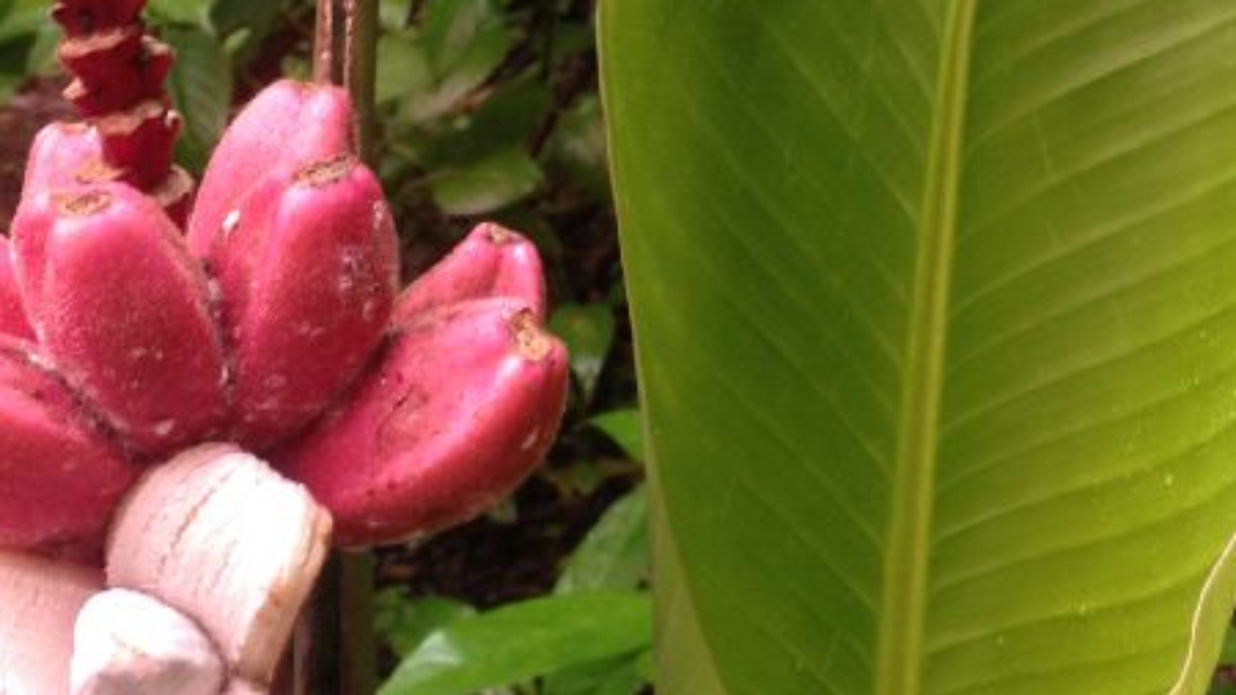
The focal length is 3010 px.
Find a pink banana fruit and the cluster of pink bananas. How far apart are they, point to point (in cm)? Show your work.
Pink banana fruit: pixel (435, 424), depth ~ 67.1 cm
Cluster of pink bananas: pixel (144, 479), depth ~ 67.3 cm
Offset across the image ~ 6.6 cm
Depth offset = 67.3 - 67.1 = 0.2 cm
Total distance = sqrt(offset across the image**2 + depth offset**2) = sqrt(6.6**2 + 0.2**2) = 6.6 cm
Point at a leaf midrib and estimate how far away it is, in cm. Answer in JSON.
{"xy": [921, 440], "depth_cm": 81.1}
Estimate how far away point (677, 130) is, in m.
0.744
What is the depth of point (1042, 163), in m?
0.778
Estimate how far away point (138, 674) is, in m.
0.630
